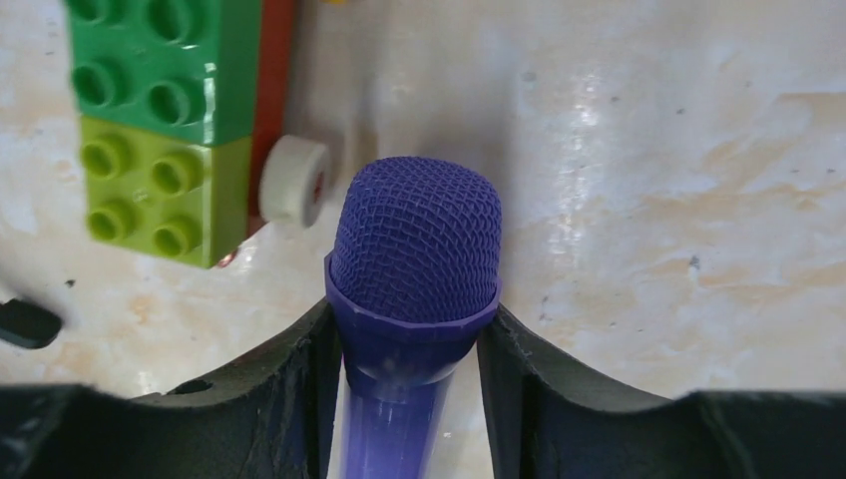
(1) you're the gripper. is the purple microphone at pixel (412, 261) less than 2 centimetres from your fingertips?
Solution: Nope.
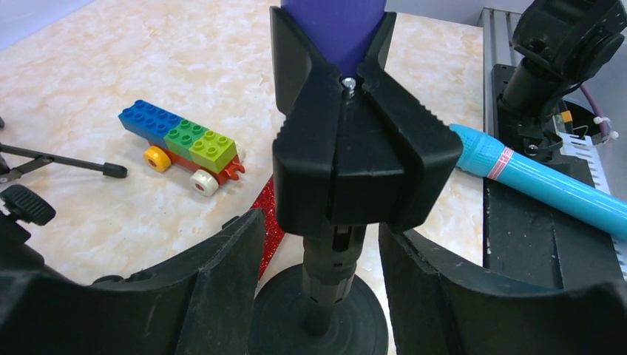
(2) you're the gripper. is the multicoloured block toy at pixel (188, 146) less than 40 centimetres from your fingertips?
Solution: Yep.
